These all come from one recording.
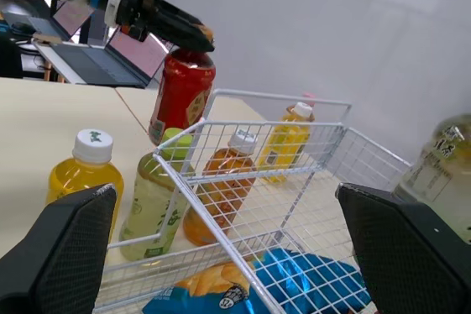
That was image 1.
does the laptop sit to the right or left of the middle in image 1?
left
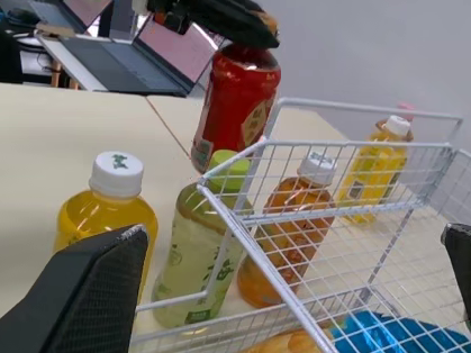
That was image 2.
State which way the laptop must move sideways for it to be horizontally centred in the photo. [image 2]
right
